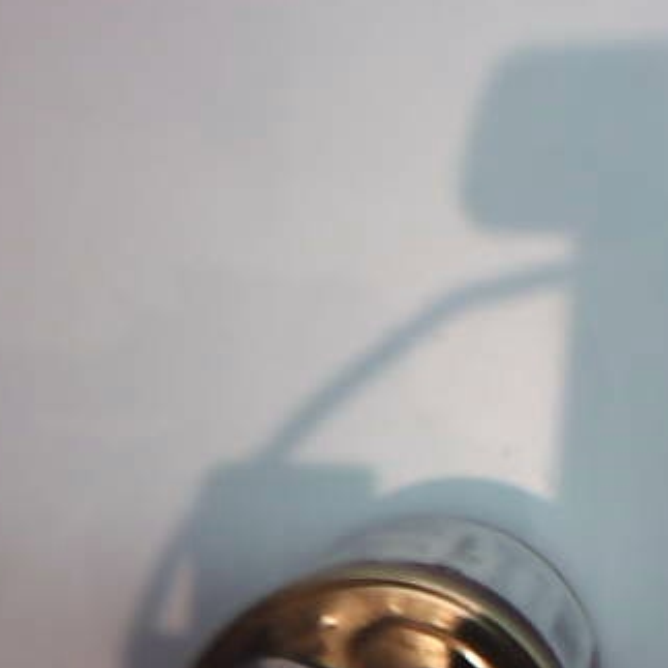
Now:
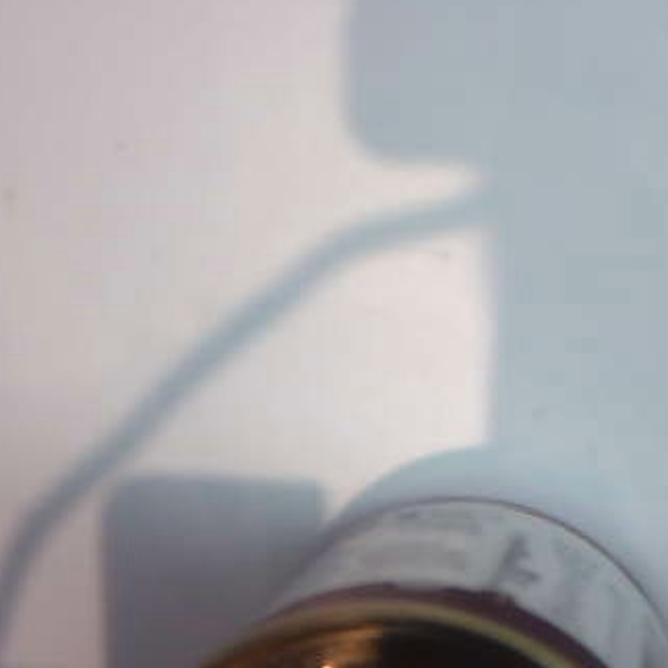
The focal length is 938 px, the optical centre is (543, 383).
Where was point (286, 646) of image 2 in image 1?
[300, 599]
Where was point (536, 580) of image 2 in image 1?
[479, 562]
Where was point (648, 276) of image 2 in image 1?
[574, 347]
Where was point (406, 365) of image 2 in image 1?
[393, 413]
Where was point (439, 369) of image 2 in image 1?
[418, 417]
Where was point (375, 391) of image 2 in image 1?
[369, 434]
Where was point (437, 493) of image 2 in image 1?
[415, 513]
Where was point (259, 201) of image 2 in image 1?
[286, 291]
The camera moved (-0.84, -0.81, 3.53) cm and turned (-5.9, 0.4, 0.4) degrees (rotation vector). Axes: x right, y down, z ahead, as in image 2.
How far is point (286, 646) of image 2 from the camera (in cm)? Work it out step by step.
Match in image 1: (300, 599)
Lens distortion: small
Without the rotation = (300, 599) rotated by (5.9, -0.4, -0.4) degrees = (299, 501)
Shift in y = 501 - 646 = -145 px
Pixels from centre = 501 - 383 = 118 px
Depth = (focal length · move down - pixels from centre · move ahead) / shift = (938 · (-0.81) - 118 · 3.53) / (-145) = (-759.78 - 416.54) / (-145) = -1176.32 / (-145) = 8.1 cm
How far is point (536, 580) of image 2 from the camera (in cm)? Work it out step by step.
Match in image 1: (479, 562)
Lens distortion: small
Without the rotation = (479, 562) rotated by (5.9, -0.4, -0.4) degrees = (474, 464)
Shift in y = 464 - 580 = -116 px
Pixels from centre = 464 - 383 = 81 px
Depth = (focal length · move down - pixels from centre · move ahead) / shift = (938 · (-0.81) - 81 · 3.53) / (-116) = (-759.78 - 285.93) / (-116) = -1045.71 / (-116) = 9.0 cm
